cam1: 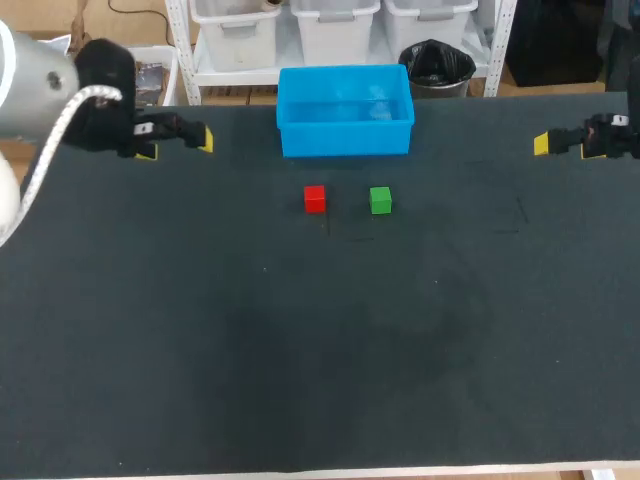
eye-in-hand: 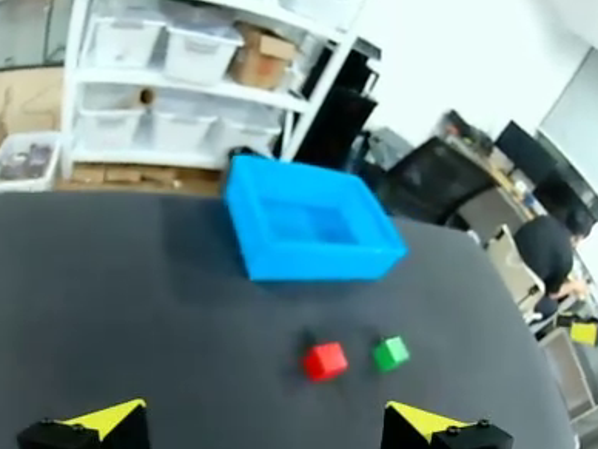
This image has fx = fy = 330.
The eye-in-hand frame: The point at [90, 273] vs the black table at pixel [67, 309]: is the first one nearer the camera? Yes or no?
no
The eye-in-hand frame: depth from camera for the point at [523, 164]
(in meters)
2.49m, roughly.
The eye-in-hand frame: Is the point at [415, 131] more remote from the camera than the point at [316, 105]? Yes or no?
yes
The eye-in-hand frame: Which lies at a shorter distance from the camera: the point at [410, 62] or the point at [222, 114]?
Should be the point at [222, 114].
